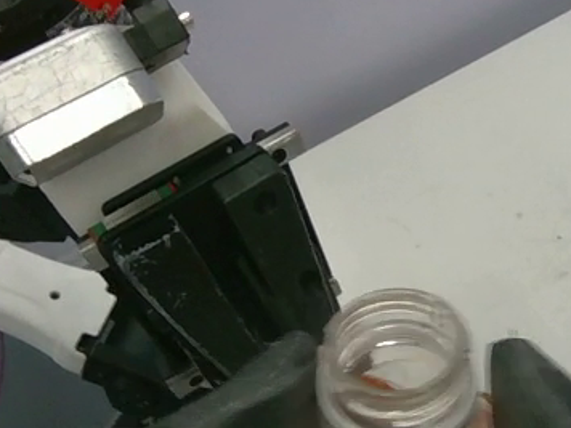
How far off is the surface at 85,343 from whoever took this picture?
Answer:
50.8 cm
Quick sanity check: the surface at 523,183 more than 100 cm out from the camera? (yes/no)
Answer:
no
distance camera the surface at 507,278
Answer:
57.5 cm
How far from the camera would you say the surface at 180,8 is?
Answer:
70.5 cm
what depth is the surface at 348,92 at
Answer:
81.0 cm
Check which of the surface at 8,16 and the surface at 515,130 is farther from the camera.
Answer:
the surface at 515,130
